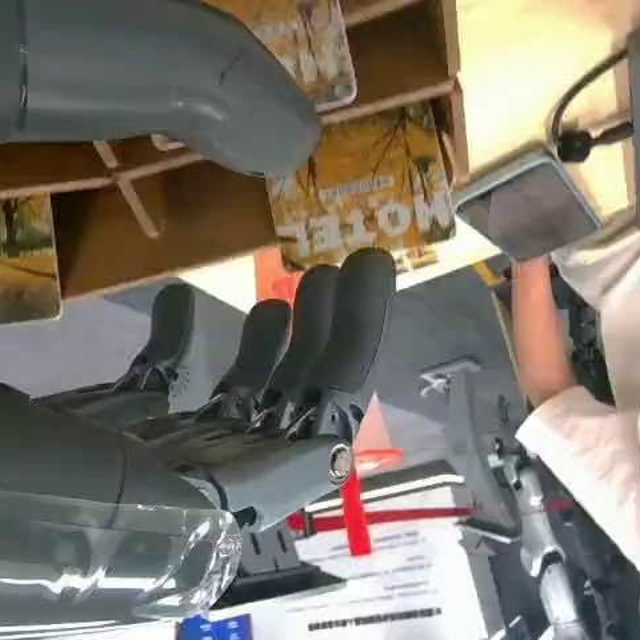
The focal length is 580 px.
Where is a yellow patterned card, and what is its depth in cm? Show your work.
Position in the image: (363, 199)
Edges: (272, 210), (444, 170)
Span in the image = √((444 - 272)² + (210 - 170)²) = 177 px
Real span ≈ 5.6 cm
Depth = focal length · real span / span in the image = 580 · 5.6 / 177 = 18.4 cm
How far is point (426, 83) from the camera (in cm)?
16.5
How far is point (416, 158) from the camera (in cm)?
18.1
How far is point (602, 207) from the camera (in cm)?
49.5
